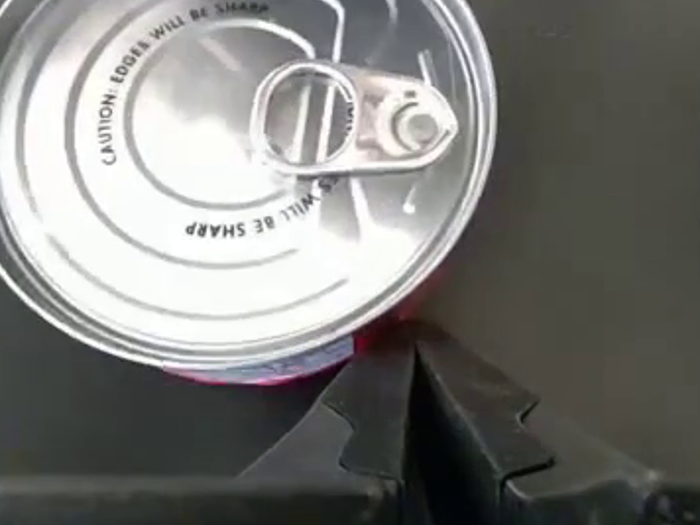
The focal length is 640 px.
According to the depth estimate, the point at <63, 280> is 9.5 cm from the camera.
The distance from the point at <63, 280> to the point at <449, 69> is 6.8 cm.
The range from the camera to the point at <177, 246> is 9.7 cm.
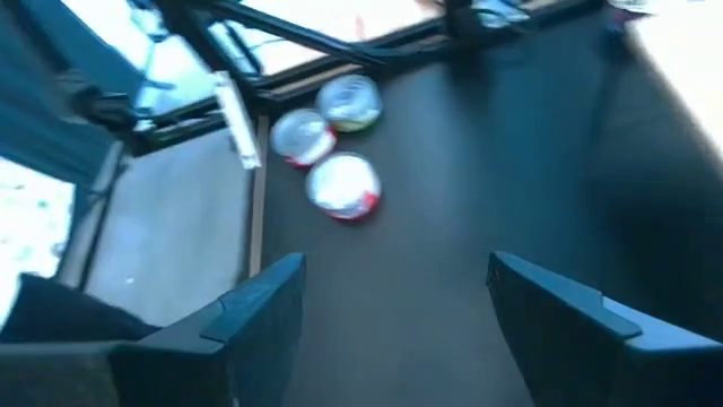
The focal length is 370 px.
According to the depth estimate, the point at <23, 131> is 182.6 cm from the camera.
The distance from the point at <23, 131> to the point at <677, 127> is 252.7 cm.
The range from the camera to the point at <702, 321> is 32.3 cm.
